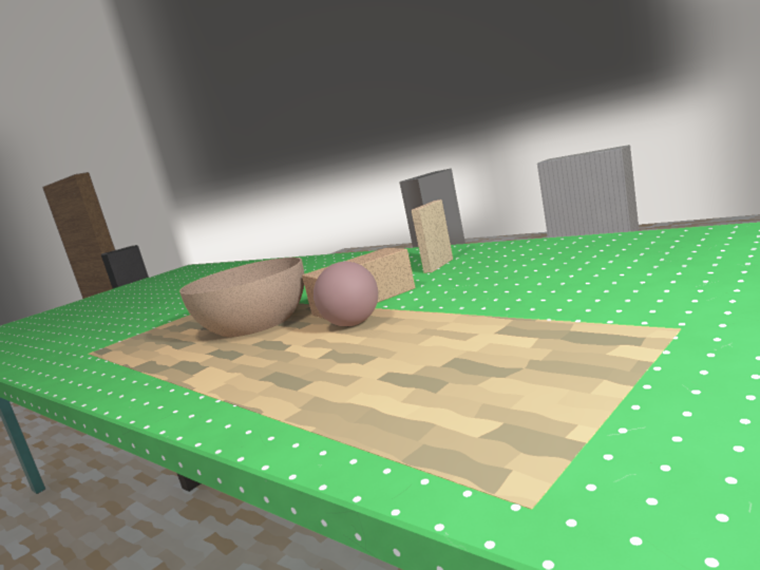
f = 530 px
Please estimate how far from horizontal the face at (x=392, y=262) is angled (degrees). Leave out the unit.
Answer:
90
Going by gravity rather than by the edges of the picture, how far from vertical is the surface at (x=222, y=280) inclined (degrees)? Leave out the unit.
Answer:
4
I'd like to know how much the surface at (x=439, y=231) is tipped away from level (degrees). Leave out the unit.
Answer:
90
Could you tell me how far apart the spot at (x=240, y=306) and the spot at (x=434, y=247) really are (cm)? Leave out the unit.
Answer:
27.4
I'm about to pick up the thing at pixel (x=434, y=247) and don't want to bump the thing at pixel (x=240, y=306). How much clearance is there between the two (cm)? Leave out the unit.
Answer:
15.6
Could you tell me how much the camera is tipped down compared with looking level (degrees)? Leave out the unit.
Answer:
13
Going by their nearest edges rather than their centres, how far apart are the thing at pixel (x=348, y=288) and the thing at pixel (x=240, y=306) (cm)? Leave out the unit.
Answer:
5.0
